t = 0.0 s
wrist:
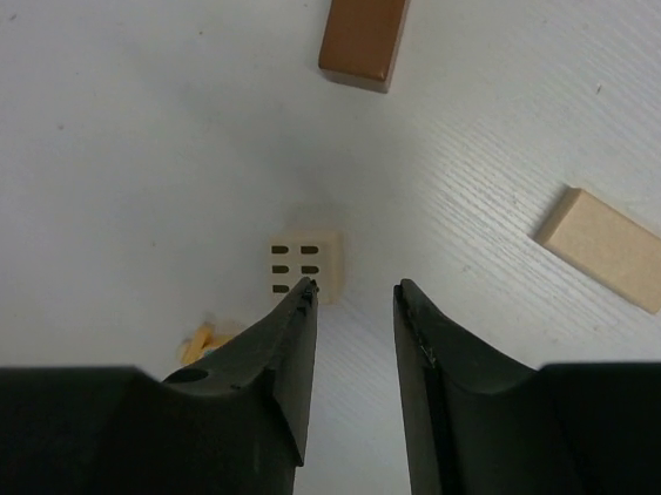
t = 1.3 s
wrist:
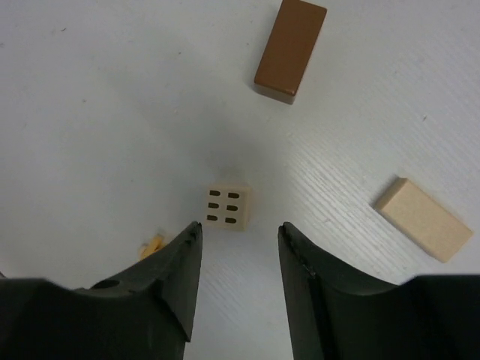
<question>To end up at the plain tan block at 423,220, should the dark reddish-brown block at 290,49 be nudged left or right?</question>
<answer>Right.</answer>
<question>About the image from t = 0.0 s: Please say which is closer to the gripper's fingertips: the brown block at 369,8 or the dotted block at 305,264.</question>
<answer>The dotted block.</answer>
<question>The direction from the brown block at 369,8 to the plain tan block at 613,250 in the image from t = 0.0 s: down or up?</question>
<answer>Down.</answer>
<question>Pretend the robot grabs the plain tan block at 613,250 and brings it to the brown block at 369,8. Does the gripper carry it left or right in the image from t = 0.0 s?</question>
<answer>Left.</answer>
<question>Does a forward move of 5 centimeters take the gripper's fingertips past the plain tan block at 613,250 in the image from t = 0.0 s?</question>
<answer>Yes.</answer>
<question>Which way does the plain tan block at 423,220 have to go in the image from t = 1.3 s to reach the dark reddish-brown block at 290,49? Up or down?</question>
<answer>Up.</answer>
